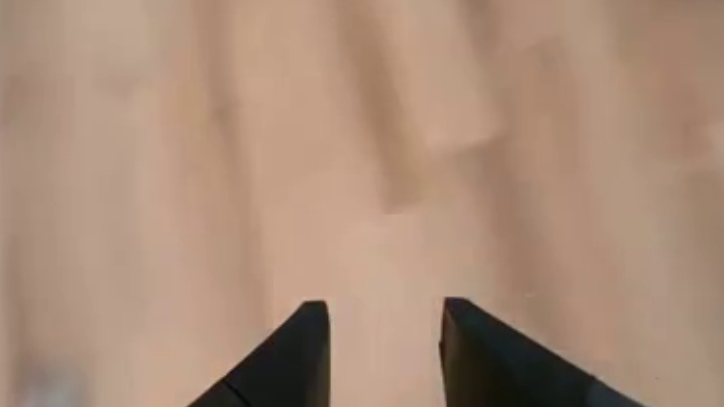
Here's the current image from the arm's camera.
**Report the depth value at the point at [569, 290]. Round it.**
~31 centimeters

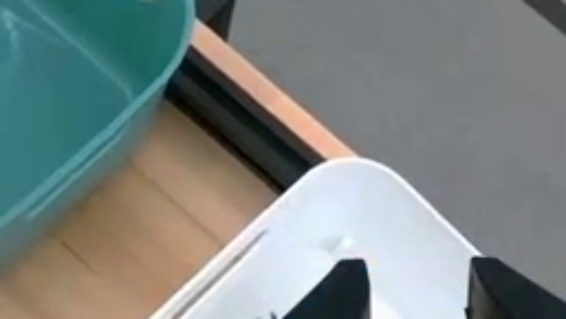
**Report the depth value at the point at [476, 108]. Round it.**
~138 centimeters

